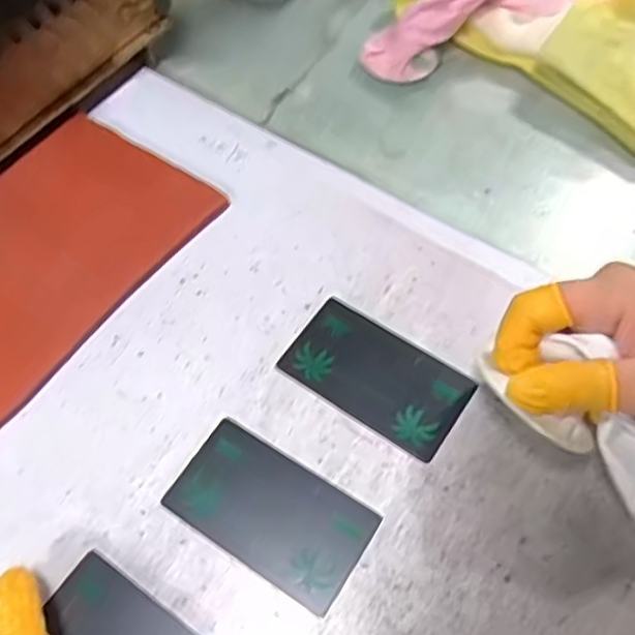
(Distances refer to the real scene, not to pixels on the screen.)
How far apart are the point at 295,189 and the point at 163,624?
0.235 m

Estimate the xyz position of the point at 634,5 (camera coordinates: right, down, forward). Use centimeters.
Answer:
(19.9, -19.6, 42.7)

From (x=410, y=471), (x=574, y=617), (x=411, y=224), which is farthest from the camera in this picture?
(x=411, y=224)

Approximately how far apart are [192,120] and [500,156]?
189 millimetres

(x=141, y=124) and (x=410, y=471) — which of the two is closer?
(x=410, y=471)

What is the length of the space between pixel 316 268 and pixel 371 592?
0.163 metres

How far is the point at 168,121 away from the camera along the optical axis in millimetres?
421

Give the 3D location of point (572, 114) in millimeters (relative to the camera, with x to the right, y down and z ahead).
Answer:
(156, -125, 417)

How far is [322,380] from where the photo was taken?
32.9 centimetres

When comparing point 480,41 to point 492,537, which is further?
point 480,41

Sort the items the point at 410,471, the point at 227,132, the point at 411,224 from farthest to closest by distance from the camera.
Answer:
the point at 227,132
the point at 411,224
the point at 410,471

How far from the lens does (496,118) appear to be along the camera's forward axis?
0.422 meters

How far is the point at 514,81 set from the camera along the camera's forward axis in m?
0.435

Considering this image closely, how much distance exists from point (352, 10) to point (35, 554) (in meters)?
0.399

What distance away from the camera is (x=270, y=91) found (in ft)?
1.449

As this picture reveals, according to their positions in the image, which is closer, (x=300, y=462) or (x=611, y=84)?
(x=300, y=462)

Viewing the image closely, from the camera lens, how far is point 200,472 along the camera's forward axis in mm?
308

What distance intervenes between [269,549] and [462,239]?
0.621 feet

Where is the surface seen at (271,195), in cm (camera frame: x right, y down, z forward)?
(-2.6, -7.0, 38.9)

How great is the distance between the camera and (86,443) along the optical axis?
31.5 cm

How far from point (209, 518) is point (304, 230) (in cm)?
16.3

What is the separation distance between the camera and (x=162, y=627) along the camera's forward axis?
0.276 meters

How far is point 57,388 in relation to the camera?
1.085 feet
